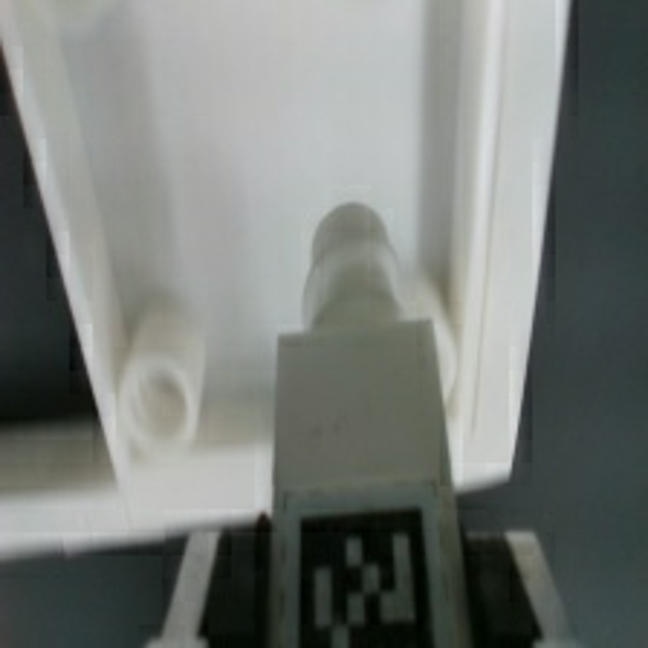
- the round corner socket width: 3.3cm.
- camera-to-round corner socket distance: 21.0cm.
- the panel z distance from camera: 19.5cm.
